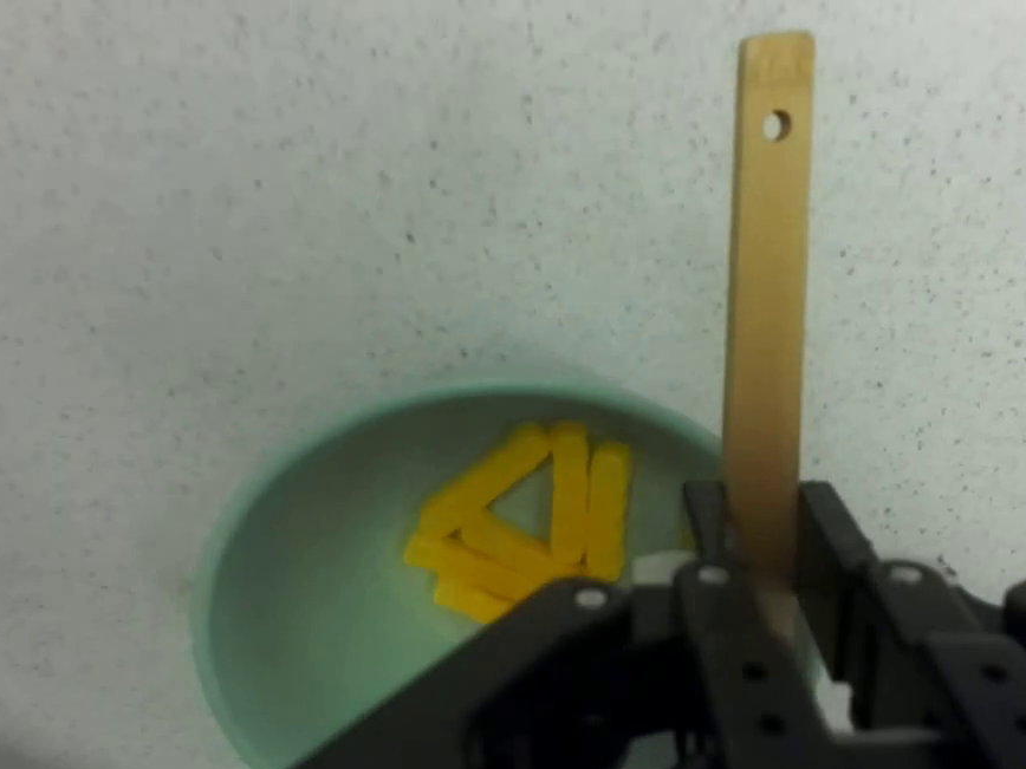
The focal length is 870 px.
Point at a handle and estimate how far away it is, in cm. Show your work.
Location: (768, 285)
Edges: (728, 305), (805, 308)
Size in pixels = √((805 - 728)² + (308 - 305)²) = 77 px
True size ≈ 1.4 cm
Depth = focal length × true size / size in pixels = 870 × 1.4 / 77 = 15.8 cm
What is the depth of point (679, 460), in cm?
29.1
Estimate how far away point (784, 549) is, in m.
0.16
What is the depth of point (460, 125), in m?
0.25
